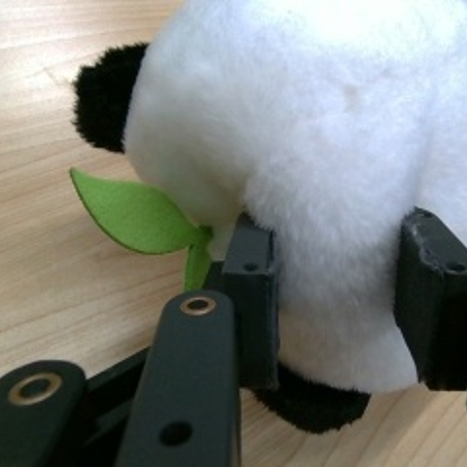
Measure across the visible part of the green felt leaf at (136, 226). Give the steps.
Real span ≈ 1.9 cm
Edges: (123, 245), (160, 193)
Span in pixels = √((160 - 123)² + (245 - 193)²) = 64 px
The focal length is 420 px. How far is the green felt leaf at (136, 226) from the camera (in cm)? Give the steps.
Depth = focal length × real span / span in pixels = 420 × 1.9 / 64 = 12.5 cm
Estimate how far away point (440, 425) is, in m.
0.164
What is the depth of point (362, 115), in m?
0.088
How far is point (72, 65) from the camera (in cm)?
21.1
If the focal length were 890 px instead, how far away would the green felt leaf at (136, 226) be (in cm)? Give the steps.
Depth = focal length × real span / span in pixels = 890 × 1.9 / 64 = 26.4 cm
